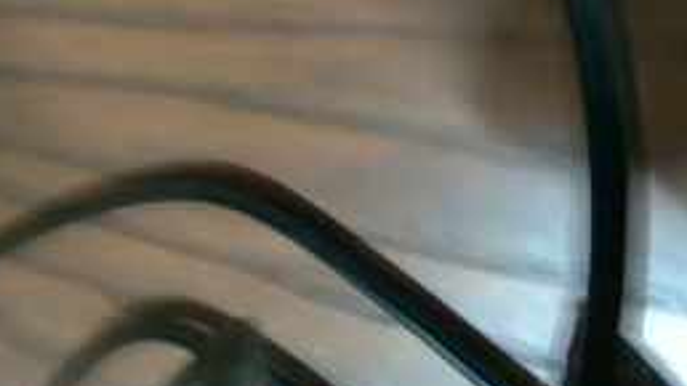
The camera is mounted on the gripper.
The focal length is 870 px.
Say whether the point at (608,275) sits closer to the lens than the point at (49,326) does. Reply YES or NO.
YES
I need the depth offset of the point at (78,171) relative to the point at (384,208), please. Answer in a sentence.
The point at (78,171) is farther by 0.033 metres.
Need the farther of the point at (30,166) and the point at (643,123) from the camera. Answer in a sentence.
The point at (30,166) is the farther one.
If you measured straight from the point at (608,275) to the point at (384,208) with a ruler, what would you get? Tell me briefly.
Best guess: 0.036 metres.
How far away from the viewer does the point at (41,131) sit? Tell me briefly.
Approximately 0.174 metres.
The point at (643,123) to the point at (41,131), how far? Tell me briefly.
0.116 metres
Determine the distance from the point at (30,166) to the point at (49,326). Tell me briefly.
Around 0.035 metres, point to point.
